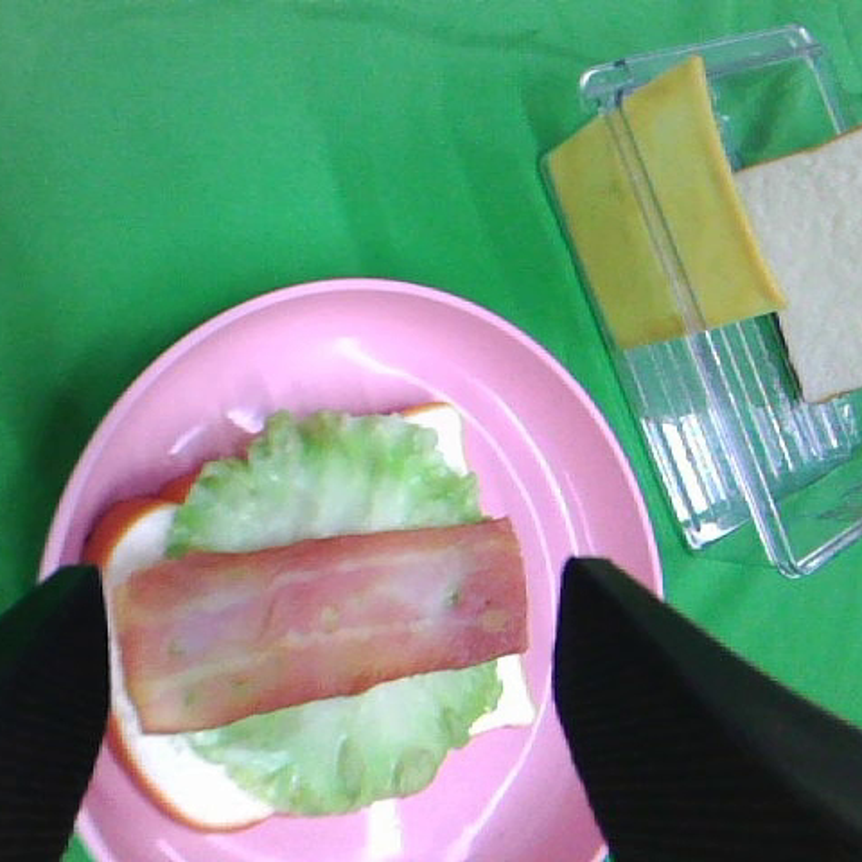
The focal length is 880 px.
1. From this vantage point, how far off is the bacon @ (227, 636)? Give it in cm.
23.5 centimeters
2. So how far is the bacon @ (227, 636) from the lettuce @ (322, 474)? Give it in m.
0.054 meters
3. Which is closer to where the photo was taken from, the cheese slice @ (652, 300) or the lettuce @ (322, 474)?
The lettuce
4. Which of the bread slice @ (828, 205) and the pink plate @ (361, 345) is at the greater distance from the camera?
The bread slice
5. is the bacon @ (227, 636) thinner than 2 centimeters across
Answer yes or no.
No
